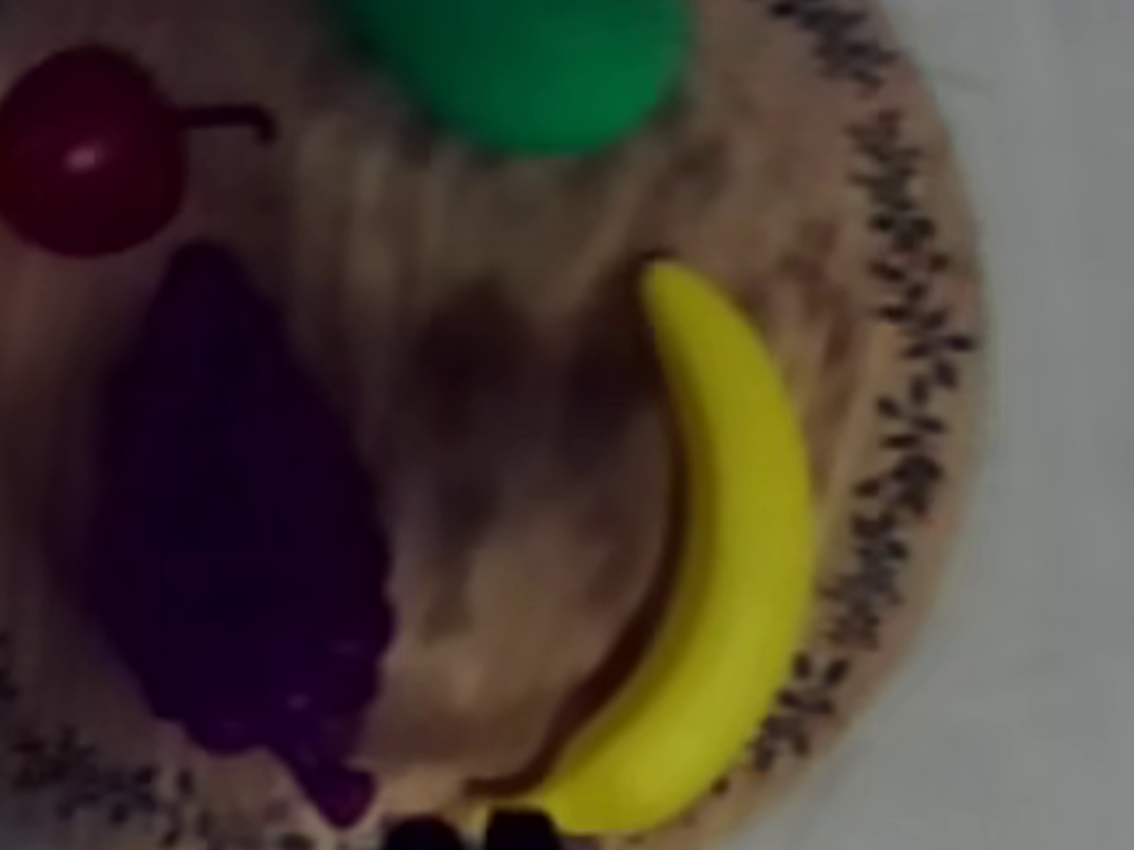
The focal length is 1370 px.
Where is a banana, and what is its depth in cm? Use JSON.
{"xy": [719, 557], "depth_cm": 31.4}
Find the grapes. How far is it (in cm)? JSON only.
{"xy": [229, 540], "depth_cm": 27.4}
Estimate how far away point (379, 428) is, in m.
0.323
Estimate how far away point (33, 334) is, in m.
0.300
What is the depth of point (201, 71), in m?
0.300
